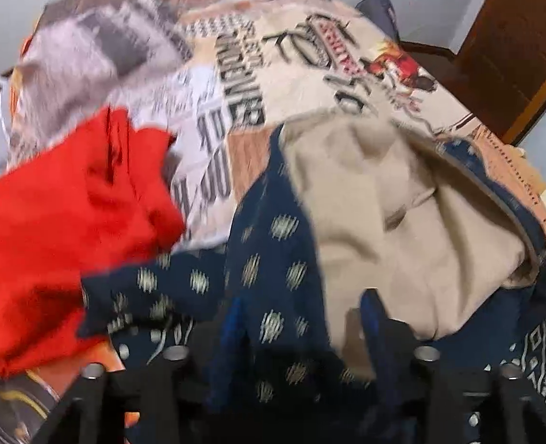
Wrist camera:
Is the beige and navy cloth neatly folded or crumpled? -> Crumpled
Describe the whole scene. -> Several pieces of cloth lie rumpled on a surface covered with patterned fabric. A bright red one is on the left, and a beige one with navy, leaf-patterned parts is in the middle and on the right. Dark gripper parts show along the bottom edge.
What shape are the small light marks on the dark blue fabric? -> They are slim, pointed shapes, like small leaves or petals.
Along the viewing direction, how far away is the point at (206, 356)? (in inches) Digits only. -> 3.2
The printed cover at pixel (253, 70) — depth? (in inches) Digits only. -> 13.1
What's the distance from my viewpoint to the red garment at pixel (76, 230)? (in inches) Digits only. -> 8.5
